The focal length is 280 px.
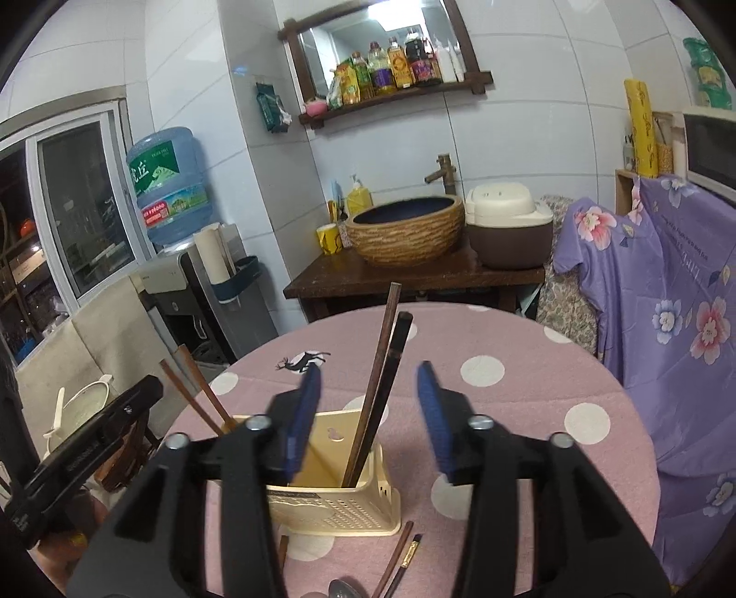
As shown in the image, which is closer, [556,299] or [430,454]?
[430,454]

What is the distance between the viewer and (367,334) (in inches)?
22.51

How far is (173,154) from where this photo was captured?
0.65 meters

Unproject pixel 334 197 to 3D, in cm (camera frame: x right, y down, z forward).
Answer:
(-14.5, -42.3, 114.2)

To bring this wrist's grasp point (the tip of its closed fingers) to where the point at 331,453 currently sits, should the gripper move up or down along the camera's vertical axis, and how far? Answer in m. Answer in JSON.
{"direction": "down", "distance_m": 0.108}

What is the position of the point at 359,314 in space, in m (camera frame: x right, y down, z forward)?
(-0.021, 0.039, 0.644)

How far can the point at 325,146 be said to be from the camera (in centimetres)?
107.2

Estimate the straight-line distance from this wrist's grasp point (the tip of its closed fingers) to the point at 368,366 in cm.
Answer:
36.5

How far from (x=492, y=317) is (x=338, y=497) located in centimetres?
45.5

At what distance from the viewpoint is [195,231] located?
0.80 meters

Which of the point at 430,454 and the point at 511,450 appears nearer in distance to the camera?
the point at 511,450

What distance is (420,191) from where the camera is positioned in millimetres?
1064

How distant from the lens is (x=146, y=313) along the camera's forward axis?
836mm

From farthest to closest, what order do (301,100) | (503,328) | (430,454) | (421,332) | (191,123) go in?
(301,100) → (191,123) → (421,332) → (503,328) → (430,454)

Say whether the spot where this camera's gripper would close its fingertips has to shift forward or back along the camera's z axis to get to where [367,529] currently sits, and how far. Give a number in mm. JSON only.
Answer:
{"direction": "forward", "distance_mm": 87}

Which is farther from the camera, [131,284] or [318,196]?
[318,196]

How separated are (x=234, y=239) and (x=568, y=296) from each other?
1066mm

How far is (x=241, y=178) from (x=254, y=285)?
0.40 metres

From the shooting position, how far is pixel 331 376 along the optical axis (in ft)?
1.57

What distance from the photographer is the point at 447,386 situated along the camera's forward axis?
0.40 meters

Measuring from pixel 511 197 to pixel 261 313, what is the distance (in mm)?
926

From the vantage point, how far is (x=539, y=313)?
0.67 meters

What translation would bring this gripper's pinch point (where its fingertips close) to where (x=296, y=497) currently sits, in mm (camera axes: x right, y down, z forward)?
(-53, 110, 34)

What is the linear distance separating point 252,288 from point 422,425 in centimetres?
83.7

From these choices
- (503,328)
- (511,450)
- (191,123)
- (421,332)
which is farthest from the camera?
(191,123)

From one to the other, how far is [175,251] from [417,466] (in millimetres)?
872

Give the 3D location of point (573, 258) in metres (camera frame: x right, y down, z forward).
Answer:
(0.491, -0.093, 0.546)
